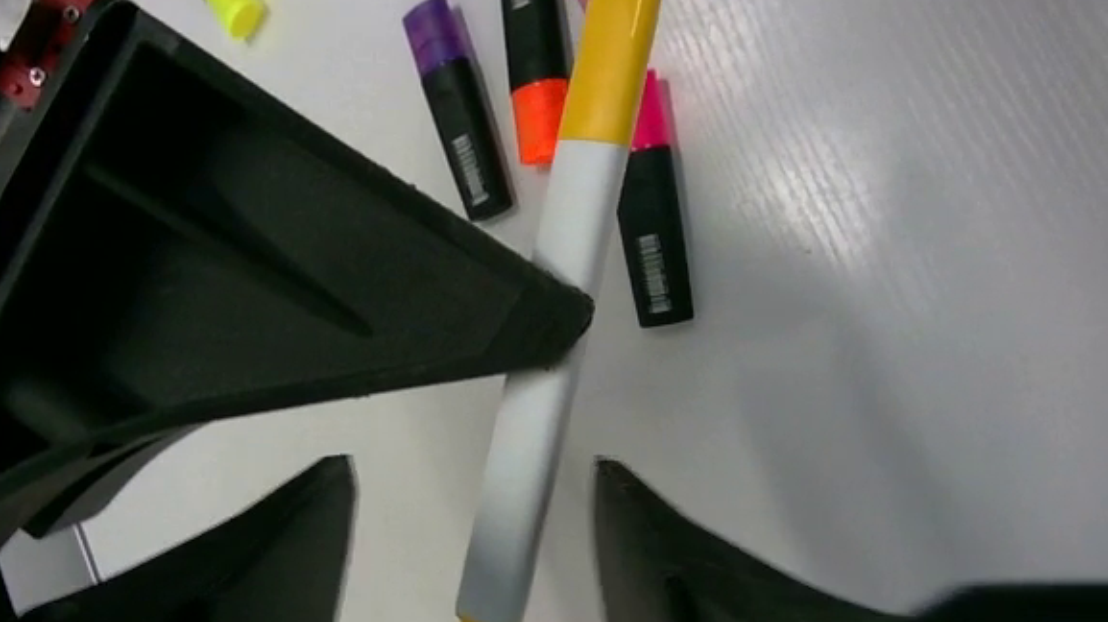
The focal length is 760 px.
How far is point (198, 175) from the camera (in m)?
0.12
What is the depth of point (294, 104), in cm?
42.6
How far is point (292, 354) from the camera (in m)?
0.12
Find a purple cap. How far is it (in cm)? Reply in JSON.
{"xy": [431, 25], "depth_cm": 35.4}
